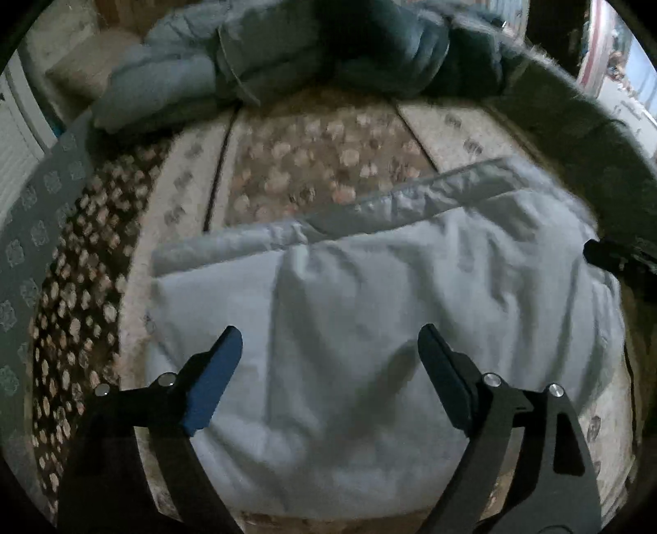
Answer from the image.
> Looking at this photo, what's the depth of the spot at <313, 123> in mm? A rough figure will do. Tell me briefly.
Depth: 514 mm.
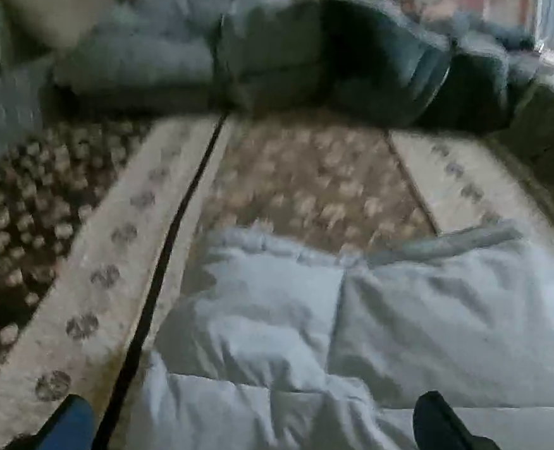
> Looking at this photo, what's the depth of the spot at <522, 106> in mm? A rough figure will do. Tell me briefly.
Depth: 884 mm.
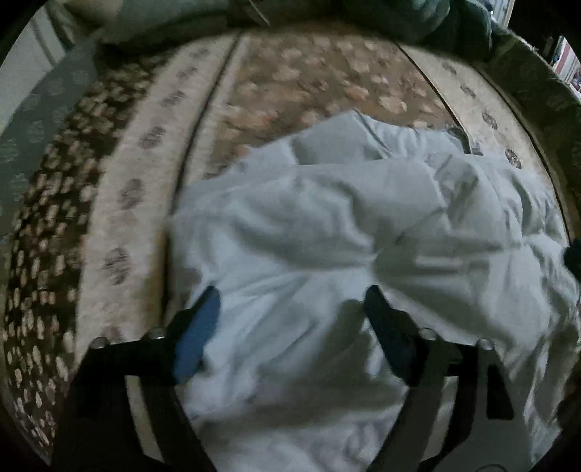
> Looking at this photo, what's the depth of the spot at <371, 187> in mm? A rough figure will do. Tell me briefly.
Depth: 119 mm.
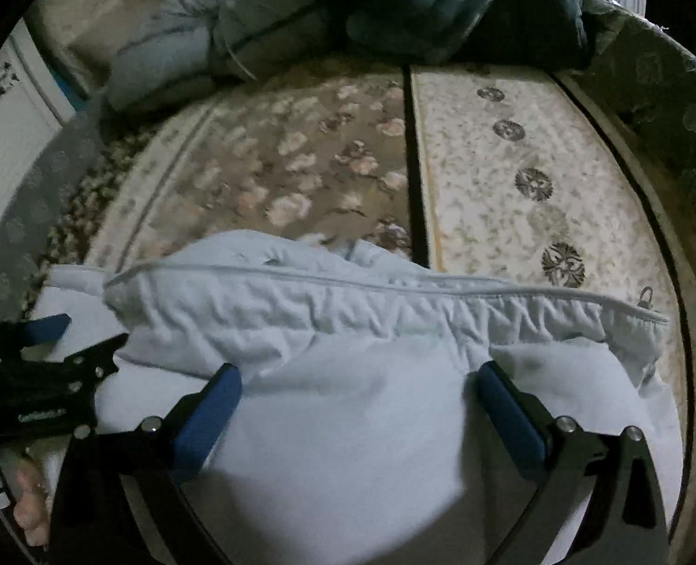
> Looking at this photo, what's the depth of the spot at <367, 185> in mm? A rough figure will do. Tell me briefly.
Depth: 287 mm.
